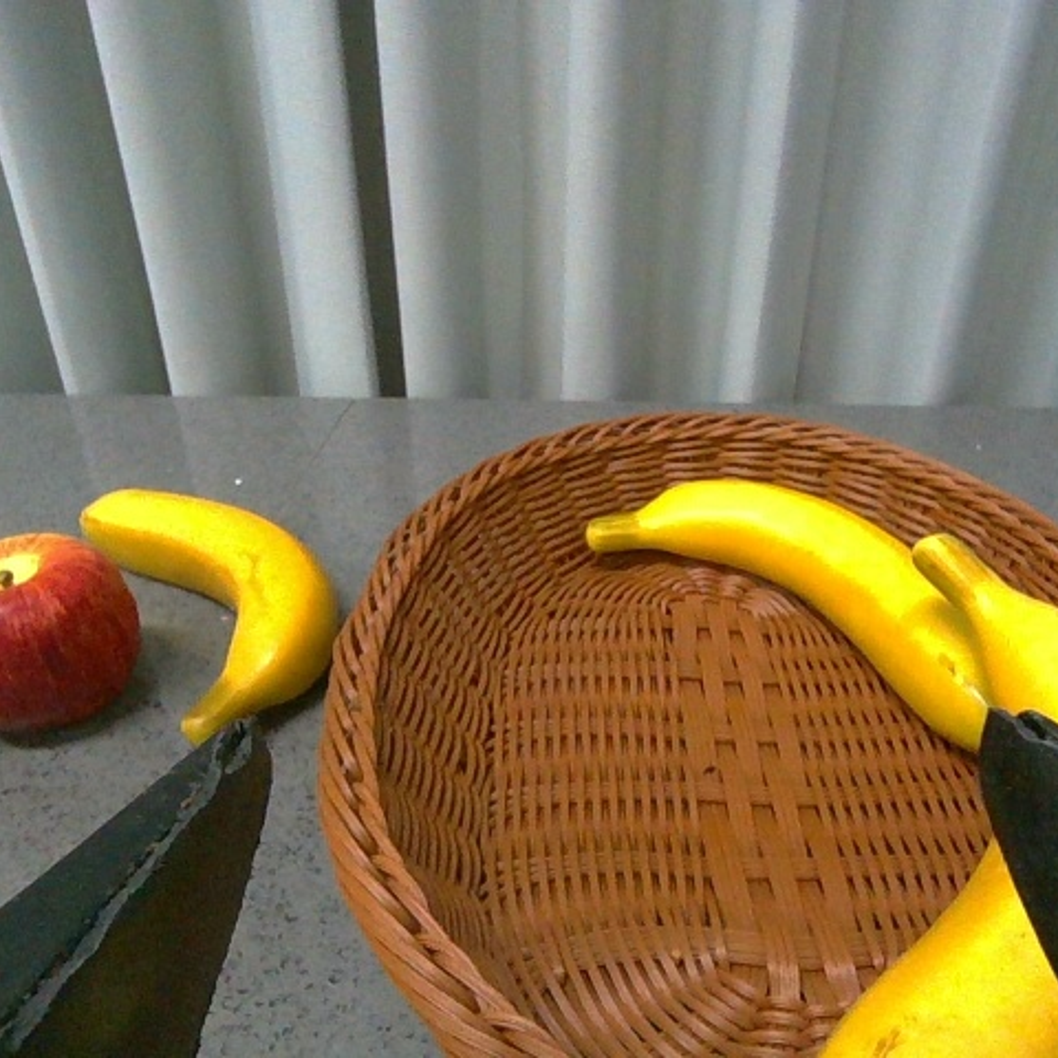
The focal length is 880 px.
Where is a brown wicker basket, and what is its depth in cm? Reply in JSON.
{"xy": [640, 816], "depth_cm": 27.9}
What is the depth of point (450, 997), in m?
0.169
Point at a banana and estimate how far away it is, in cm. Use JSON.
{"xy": [212, 549], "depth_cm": 38.2}
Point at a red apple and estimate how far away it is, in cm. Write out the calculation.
Location: (27, 638)
Edges: (3, 541), (50, 727)
Size in the image = √((50 - 3)² + (727 - 541)²) = 192 px
Real size ≈ 7.2 cm
Depth = focal length × real size / size in the image = 880 × 7.2 / 192 = 33.0 cm
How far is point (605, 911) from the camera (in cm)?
24.9
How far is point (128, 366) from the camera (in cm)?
65.8
